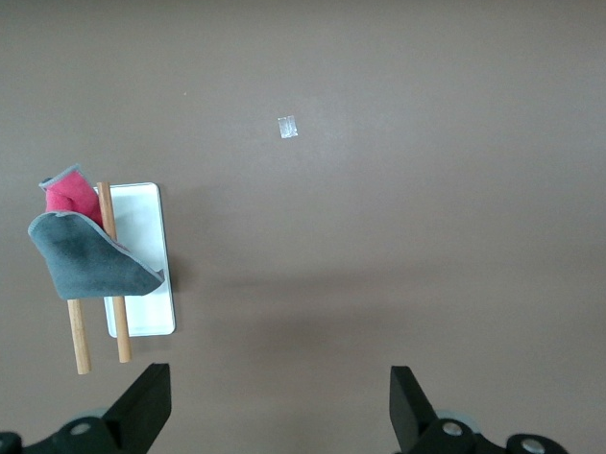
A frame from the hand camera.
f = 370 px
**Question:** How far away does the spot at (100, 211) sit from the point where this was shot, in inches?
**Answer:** 19.0

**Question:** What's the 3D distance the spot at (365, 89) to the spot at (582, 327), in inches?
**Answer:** 19.9

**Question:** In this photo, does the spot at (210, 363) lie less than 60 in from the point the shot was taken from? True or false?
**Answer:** true

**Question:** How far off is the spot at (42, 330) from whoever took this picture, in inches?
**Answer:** 23.9

